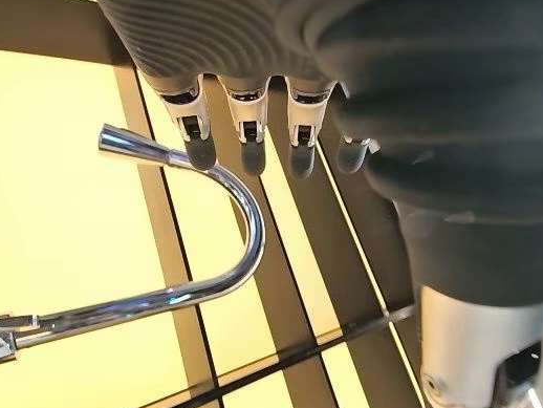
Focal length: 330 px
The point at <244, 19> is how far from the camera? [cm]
Maybe 7.1 centimetres.
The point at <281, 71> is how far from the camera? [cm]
Maybe 9.1 centimetres.
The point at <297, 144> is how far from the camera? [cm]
Maybe 17.5 centimetres.
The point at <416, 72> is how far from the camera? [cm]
Maybe 5.4 centimetres.
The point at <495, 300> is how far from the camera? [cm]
Maybe 6.2 centimetres.
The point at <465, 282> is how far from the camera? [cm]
Maybe 6.4 centimetres.
